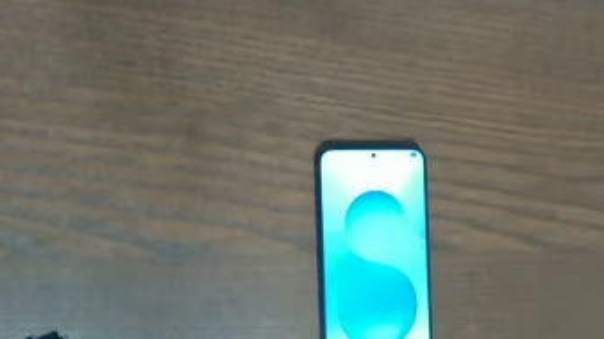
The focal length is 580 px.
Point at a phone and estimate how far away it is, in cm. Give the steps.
Pixel: (376, 304)
Opposite edges: (318, 270), (429, 266)
Size in the image = sqrt((429 - 318)^2 + (270 - 266)^2) = 111 px
Physical size: about 7.5 cm
Distance from the camera = focal length * physical size / size in the image = 580 * 7.5 / 111 = 39.2 cm
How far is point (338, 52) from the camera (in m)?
0.377
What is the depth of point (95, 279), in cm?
32.0
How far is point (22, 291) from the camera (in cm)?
30.7
